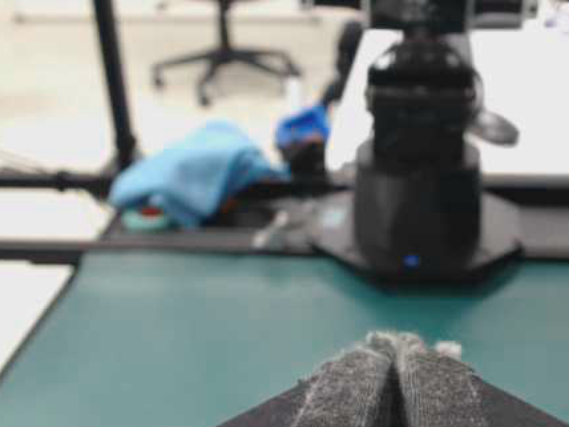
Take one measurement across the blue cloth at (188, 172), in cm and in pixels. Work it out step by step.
Real size ~ 8.0 cm
Endpoints: (173, 146), (213, 214)
Apparent size = sqrt((213 - 173)**2 + (214 - 146)**2) = 79 px
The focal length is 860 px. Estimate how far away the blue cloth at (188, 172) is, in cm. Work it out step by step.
Depth = focal length * real size / apparent size = 860 * 8.0 / 79 = 87.1 cm
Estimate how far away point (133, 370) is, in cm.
64.9
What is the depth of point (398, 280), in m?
0.758
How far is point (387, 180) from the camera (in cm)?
73.8
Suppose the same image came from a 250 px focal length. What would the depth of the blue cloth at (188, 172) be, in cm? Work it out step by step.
Depth = focal length * real size / apparent size = 250 * 8.0 / 79 = 25.3 cm
